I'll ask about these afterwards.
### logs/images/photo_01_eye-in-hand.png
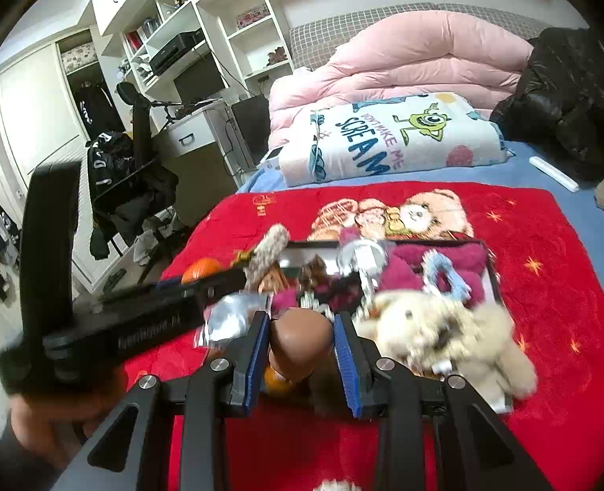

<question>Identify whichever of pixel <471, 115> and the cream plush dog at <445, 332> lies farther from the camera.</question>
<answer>pixel <471, 115></answer>
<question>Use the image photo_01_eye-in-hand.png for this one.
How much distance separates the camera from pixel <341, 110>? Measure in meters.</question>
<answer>0.712 meters</answer>
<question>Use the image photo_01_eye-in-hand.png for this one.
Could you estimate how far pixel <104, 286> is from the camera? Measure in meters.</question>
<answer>1.548 meters</answer>
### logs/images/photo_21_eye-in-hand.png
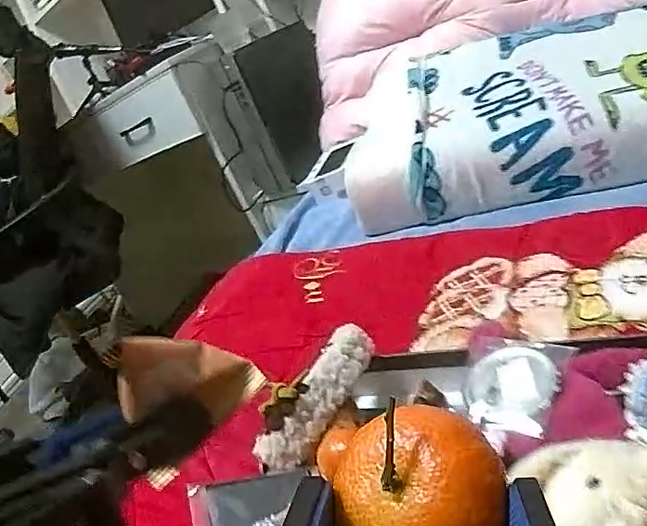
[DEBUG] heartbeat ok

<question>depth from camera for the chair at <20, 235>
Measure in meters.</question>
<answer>1.177 meters</answer>
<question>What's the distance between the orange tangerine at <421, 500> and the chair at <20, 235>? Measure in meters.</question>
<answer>1.296 meters</answer>
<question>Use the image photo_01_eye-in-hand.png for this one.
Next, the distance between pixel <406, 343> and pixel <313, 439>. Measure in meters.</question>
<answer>0.130 meters</answer>
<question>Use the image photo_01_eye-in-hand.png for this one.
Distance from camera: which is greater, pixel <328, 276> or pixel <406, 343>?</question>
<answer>pixel <328, 276></answer>
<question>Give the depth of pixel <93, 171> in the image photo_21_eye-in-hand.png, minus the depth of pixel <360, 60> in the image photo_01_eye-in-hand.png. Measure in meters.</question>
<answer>0.844 meters</answer>
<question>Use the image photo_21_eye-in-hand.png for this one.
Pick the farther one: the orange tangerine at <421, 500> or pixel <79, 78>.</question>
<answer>pixel <79, 78></answer>
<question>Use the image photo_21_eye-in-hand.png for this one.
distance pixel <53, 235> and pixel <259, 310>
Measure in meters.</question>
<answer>0.831 meters</answer>
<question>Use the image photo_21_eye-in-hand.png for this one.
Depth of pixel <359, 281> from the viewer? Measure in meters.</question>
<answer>0.590 meters</answer>
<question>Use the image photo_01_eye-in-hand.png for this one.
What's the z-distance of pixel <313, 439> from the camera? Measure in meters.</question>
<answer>0.178 meters</answer>
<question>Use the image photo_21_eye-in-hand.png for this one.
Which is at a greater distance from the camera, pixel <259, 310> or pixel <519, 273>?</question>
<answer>pixel <259, 310></answer>
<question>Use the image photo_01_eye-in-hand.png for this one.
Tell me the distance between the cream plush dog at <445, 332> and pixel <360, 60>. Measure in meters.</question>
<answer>0.950 meters</answer>
